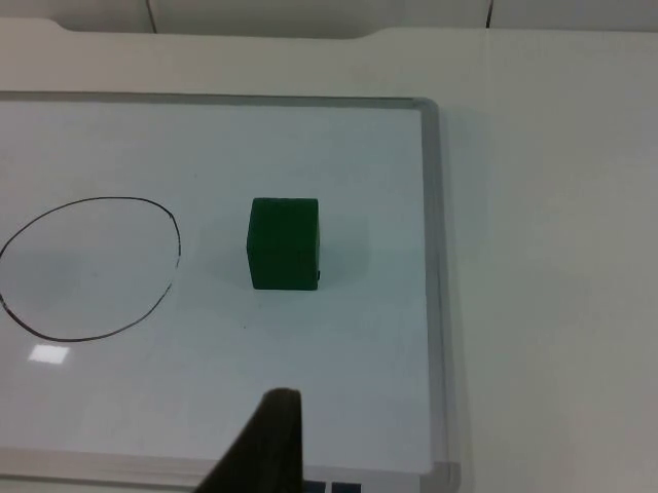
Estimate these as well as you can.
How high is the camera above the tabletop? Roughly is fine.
approximately 0.37 meters
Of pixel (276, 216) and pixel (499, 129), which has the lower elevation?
pixel (499, 129)
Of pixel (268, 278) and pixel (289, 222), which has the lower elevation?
pixel (268, 278)
